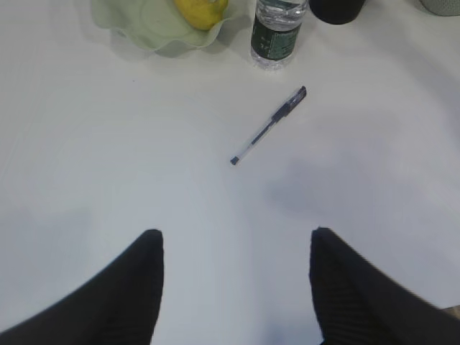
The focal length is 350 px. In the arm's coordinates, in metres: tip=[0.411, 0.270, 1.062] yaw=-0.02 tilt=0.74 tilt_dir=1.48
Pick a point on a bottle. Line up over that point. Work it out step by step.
Bottle: pixel (278, 19)
Going straight down, the gripper lands at: (216, 283)
Offset right in the image ≈ 0.064 m
Offset up in the image ≈ 0.288 m
Image right, in the arm's axes = (cos(yaw), sin(yaw)) = (cos(-0.02), sin(-0.02)) = (1.000, -0.020)
Image up, in the arm's axes = (-sin(yaw), cos(yaw)) = (0.020, 1.000)
Move = offset right · image right + offset up · image up = 0.064 · (1.000, -0.020) + 0.288 · (0.020, 1.000) = (0.070, 0.287) m
Goal = tip + move = (0.411, 0.270) + (0.070, 0.287) = (0.481, 0.557) m
Length of the move = √(0.070² + 0.287²) = 0.295 m
Already lined up (within 0.02 m)? 0.295 ≥ 0.02, so no
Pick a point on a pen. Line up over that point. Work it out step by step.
Pen: pixel (299, 95)
Going straight down, the gripper lands at: (216, 283)
Offset right in the image ≈ 0.107 m
Offset up in the image ≈ 0.242 m
Image right, in the arm's axes = (cos(yaw), sin(yaw)) = (cos(-0.02), sin(-0.02)) = (1.000, -0.020)
Image up, in the arm's axes = (-sin(yaw), cos(yaw)) = (0.020, 1.000)
Move = offset right · image right + offset up · image up = 0.107 · (1.000, -0.020) + 0.242 · (0.020, 1.000) = (0.112, 0.240) m
Goal = tip + move = (0.411, 0.270) + (0.112, 0.240) = (0.523, 0.510) m
Length of the move = √(0.112² + 0.240²) = 0.265 m
Already lined up (within 0.02 m)? 0.265 ≥ 0.02, so no
